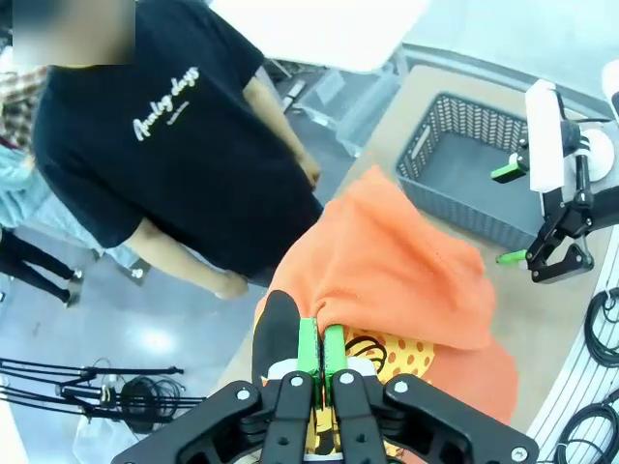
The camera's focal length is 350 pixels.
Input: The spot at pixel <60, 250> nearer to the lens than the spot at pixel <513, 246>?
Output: no
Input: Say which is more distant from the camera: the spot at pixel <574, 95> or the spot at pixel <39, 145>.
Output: the spot at pixel <574, 95>
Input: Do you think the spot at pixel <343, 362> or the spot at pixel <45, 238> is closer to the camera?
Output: the spot at pixel <343, 362>
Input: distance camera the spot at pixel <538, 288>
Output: about 21.7 inches
